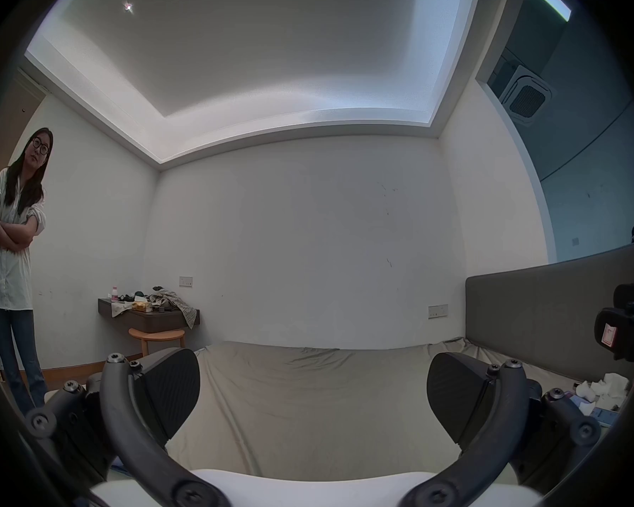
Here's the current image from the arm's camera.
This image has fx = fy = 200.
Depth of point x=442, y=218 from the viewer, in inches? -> About 58.2 inches.
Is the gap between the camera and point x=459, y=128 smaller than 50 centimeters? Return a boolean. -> false
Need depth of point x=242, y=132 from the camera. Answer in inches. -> About 70.5 inches from the camera.
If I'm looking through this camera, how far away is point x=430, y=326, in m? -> Its depth is about 1.352 meters.
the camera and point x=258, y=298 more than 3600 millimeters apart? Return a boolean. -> false
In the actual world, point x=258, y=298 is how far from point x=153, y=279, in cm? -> 130.4 centimeters or so.
